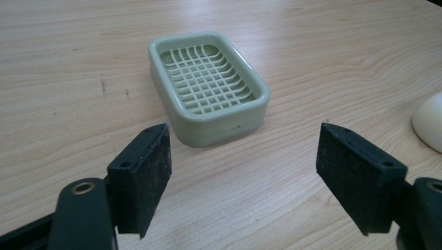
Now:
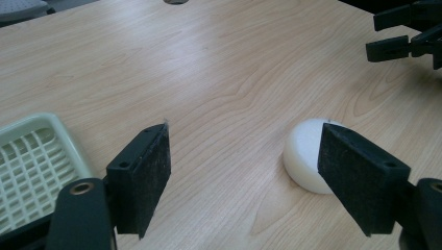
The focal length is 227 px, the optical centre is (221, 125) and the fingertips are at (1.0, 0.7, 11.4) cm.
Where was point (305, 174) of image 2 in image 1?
out of view
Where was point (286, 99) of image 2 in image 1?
[408, 80]
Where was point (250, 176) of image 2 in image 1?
[379, 128]
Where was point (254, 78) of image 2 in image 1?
[376, 58]
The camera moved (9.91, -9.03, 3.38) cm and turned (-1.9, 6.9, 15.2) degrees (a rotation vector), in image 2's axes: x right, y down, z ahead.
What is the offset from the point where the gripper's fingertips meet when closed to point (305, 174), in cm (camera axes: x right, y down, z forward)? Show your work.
Same point in image 1: out of view, so can't triangulate
Depth ≈ 18.1 cm
Right of the camera = (x - centre x) · depth / focal length = (305 - 221) · 18.1 / 227 = 6.7 cm
Down from the camera = (y - centre y) · depth / focal length = (174 - 125) · 18.1 / 227 = 3.9 cm
From the fingertips = (right, down, depth) - fingertips = (6.7, 3.9, 18.1) - (1.0, 0.7, 11.4) = (5.7, 3.2, 6.7) cm
Is that point where the fingertips would close? no
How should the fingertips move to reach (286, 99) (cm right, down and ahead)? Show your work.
Same point in image 1: (408, 80)
Lens distortion: small
Without the rotation = (408, 80) rotated by (1.9, -6.9, -15.2) degrees = (351, 35)
Parallax in x = 351 - 286 = 65 px
Pixels from centre = 351 - 221 = 130 px
Depth = (focal length · move right - pixels from centre · move ahead) / parallax = (227 · 9.91 - 130 · 3.38) / 65 = (2249.57 - 439.4) / 65 = 1810.17 / 65 = 27.8 cm
Right of the camera = (x - centre x) · depth / focal length = (286 - 221) · 27.8 / 227 = 8.0 cm
Down from the camera = (y - centre y) · depth / focal length = (99 - 125) · 27.8 / 227 = -3.2 cm
From the fingertips = (right, down, depth) - fingertips = (8.0, -3.2, 27.8) - (1.0, 0.7, 11.4) = (7.0, -3.9, 16.4) cm
Is that point where the fingertips would close? no
